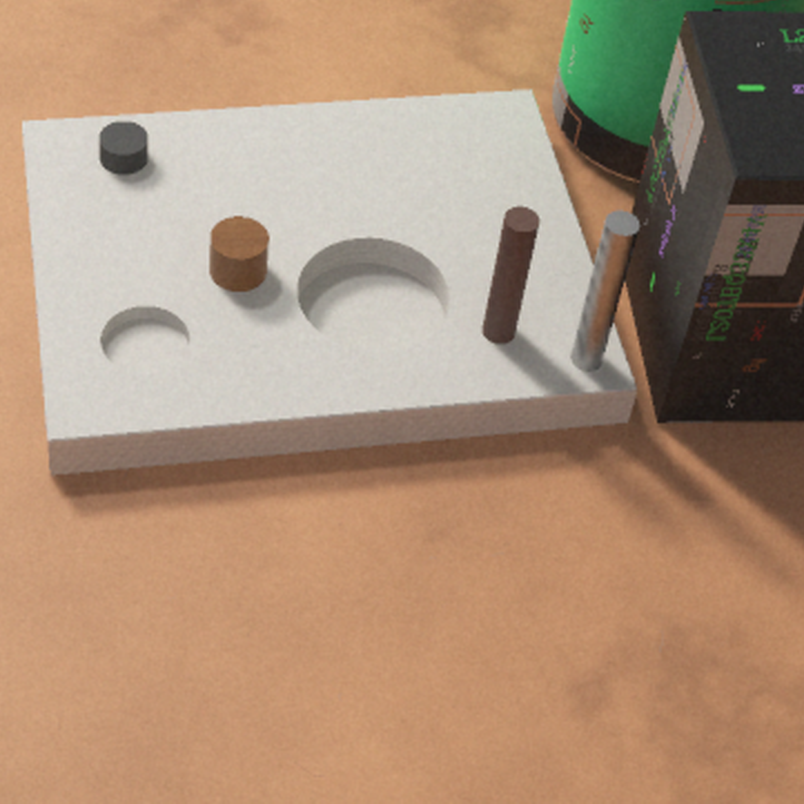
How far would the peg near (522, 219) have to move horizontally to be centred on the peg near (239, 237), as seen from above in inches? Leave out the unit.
3.2
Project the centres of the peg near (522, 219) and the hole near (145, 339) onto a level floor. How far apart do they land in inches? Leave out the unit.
4.1
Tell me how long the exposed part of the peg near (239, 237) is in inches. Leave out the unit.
0.6
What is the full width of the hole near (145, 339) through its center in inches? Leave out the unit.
1.0
